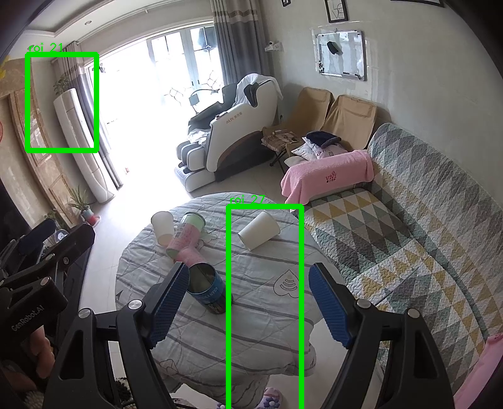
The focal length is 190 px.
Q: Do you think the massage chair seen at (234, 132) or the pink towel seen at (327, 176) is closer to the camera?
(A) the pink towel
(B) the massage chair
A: A
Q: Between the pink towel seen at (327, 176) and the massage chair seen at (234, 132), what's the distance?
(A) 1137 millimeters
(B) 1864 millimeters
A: A
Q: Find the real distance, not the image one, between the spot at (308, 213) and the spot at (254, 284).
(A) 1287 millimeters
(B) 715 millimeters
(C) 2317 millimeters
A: B
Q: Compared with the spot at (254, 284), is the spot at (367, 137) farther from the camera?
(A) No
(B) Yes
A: B
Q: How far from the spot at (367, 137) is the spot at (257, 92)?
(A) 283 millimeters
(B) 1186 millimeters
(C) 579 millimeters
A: B
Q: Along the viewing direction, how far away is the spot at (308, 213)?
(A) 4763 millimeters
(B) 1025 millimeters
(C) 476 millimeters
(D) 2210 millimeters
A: B
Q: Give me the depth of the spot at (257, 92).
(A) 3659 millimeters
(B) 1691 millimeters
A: B
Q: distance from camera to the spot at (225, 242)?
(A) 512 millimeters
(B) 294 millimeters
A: A
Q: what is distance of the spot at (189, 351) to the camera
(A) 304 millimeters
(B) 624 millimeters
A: A
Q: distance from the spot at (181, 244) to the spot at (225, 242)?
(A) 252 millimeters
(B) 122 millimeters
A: B
